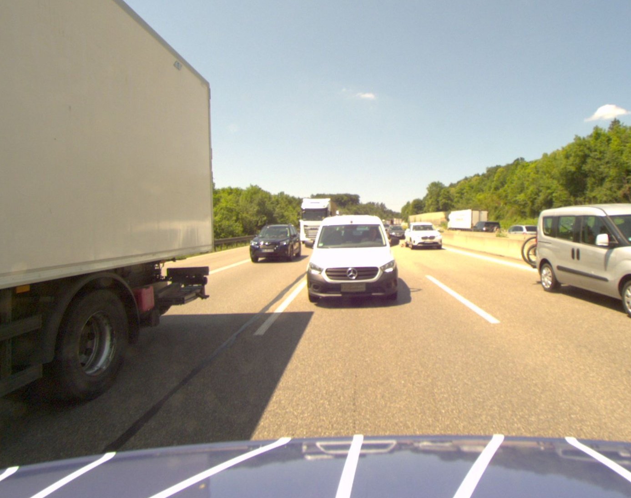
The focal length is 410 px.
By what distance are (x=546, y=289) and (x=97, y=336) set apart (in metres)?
8.20

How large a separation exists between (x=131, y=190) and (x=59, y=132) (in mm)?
1106

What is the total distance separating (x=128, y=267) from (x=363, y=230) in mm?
5521

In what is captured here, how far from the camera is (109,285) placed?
430 cm

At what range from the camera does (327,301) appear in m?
7.72

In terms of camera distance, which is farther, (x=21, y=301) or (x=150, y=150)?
(x=150, y=150)

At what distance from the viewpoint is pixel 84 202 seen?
392 centimetres

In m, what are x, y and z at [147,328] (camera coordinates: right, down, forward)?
(-2.09, 1.00, 5.61)

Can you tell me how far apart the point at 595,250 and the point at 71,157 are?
7.19 m

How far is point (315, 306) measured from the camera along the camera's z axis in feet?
27.6

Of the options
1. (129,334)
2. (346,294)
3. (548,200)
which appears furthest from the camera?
(548,200)

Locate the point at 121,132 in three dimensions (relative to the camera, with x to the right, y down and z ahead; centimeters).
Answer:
(-195, -121, 444)

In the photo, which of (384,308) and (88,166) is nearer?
(88,166)

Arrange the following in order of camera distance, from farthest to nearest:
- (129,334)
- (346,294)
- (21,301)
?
(346,294), (129,334), (21,301)

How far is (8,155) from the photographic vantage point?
10.2ft

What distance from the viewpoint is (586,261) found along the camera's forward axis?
6812 mm

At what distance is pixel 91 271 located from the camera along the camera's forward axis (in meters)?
3.99

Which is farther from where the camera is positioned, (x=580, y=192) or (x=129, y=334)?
(x=580, y=192)

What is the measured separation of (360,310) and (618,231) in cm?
569

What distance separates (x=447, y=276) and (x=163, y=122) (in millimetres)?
9700

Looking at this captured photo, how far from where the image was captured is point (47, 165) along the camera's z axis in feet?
11.4

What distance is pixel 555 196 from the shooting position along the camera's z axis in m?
67.7

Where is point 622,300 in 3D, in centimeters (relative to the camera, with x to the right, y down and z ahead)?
(477, 80, 595)
